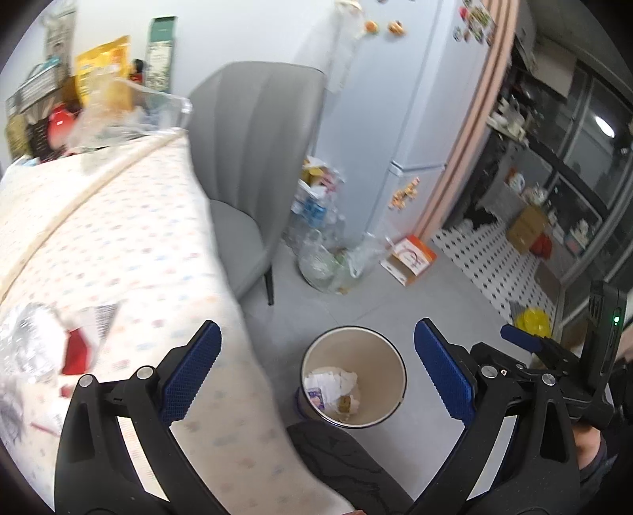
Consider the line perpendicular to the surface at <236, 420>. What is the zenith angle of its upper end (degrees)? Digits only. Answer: 0
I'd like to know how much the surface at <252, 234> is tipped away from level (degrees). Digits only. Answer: 6
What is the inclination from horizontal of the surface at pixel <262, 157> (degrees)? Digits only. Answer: 79
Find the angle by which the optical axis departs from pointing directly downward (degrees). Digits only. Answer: 45
